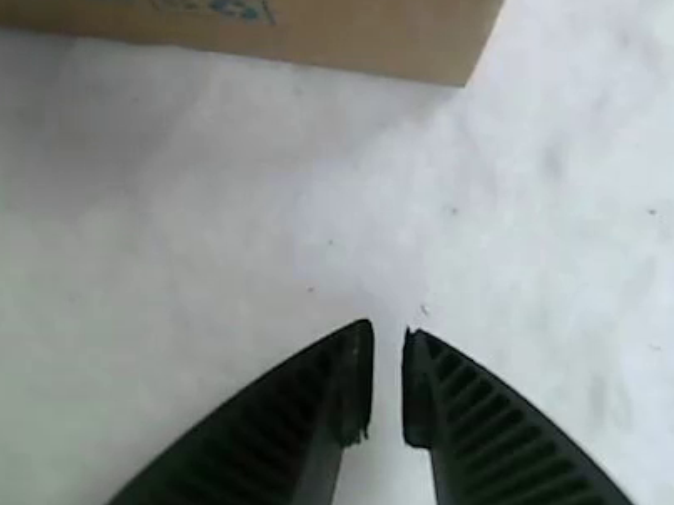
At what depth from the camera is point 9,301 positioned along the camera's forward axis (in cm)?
15.3

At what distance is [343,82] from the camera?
15.3cm

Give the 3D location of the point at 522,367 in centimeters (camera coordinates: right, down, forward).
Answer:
(3.6, 2.2, 14.4)

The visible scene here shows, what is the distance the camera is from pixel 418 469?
5.64 inches

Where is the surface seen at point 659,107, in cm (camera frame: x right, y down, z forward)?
(6.5, -2.9, 14.7)

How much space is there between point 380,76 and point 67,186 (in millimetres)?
65

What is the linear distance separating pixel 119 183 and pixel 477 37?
0.076 m

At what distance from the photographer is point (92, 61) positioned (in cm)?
15.6

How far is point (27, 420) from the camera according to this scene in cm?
15.1

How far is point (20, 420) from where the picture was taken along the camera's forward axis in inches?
5.95

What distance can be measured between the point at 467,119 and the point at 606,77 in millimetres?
29

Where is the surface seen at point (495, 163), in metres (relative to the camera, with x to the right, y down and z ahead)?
(0.032, -0.018, 0.149)

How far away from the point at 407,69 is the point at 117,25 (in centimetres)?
5.5

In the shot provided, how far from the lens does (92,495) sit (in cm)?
14.9

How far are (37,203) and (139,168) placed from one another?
0.021 meters

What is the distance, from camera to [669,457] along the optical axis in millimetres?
138

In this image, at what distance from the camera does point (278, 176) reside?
15.2cm
